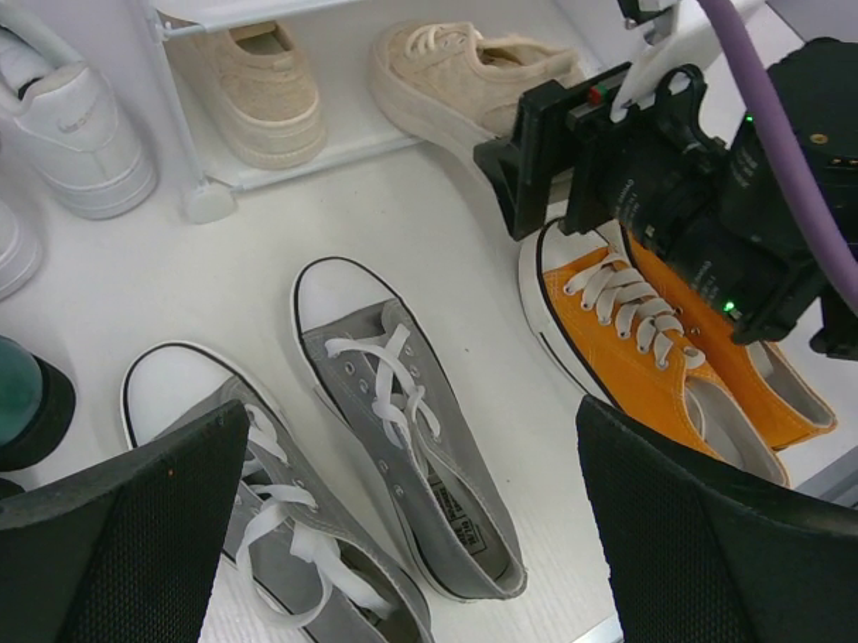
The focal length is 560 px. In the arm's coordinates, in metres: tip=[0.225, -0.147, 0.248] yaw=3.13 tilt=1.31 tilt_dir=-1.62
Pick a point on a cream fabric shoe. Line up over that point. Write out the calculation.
Cream fabric shoe: pixel (448, 84)
Where the gripper would land: (363, 519)
Error right in the image ≈ 0.046 m
Error up in the image ≈ 0.288 m
Image right, in the arm's axes = (cos(yaw), sin(yaw)) = (cos(3.13), sin(3.13)) = (-1.000, 0.012)
Image up, in the arm's axes = (-sin(yaw), cos(yaw)) = (-0.012, -1.000)
Move = error right · image right + error up · image up = 0.046 · (-1.000, 0.012) + 0.288 · (-0.012, -1.000) = (-0.049, -0.287) m
New position = tip + move = (0.225, -0.147) + (-0.049, -0.287) = (0.176, -0.434) m
Length of the move = √((-0.049)² + (-0.287)²) = 0.291 m
Lined up before the move (within 0.02 m)? 0.291 ≥ 0.02, so no
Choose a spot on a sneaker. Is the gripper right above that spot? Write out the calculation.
Sneaker: pixel (246, 72)
Where the gripper would land: (363, 519)
Error right in the image ≈ -0.099 m
Error up in the image ≈ 0.294 m
Image right, in the arm's axes = (cos(yaw), sin(yaw)) = (cos(3.13), sin(3.13)) = (-1.000, 0.012)
Image up, in the arm's axes = (-sin(yaw), cos(yaw)) = (-0.012, -1.000)
Move = error right · image right + error up · image up = -0.099 · (-1.000, 0.012) + 0.294 · (-0.012, -1.000) = (0.095, -0.295) m
New position = tip + move = (0.225, -0.147) + (0.095, -0.295) = (0.320, -0.442) m
Length of the move = √(0.095² + (-0.295)²) = 0.310 m
Lined up (within 0.02 m)? 0.310 ≥ 0.02, so no
